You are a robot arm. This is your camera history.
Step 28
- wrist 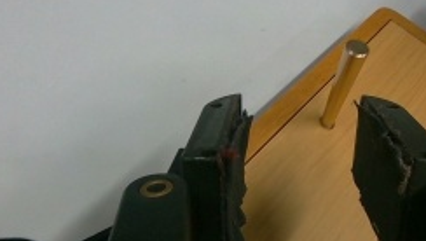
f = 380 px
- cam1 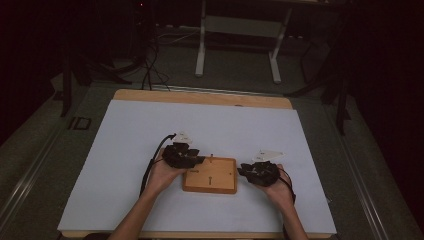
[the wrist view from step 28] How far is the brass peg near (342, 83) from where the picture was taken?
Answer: Its depth is about 0.124 m.
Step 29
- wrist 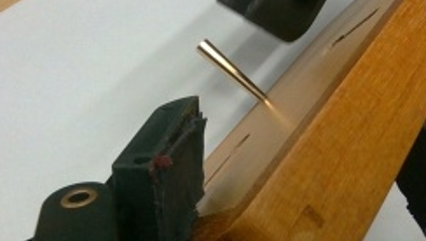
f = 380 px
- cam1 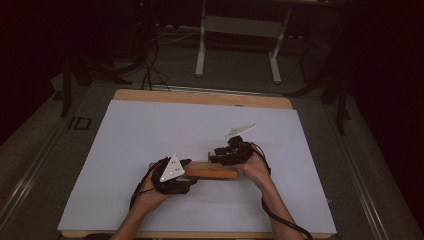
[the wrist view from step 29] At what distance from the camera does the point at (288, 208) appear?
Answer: About 0.062 m.
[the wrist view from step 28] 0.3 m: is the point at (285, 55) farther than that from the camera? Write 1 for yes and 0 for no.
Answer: 0
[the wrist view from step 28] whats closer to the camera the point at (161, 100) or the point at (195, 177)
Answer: the point at (195, 177)
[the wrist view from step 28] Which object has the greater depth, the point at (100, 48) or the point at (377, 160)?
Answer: The point at (100, 48), it's more distant.
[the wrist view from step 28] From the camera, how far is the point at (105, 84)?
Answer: Somewhere near 0.171 m.
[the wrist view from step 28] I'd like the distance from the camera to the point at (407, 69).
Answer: Somewhere near 0.166 m.
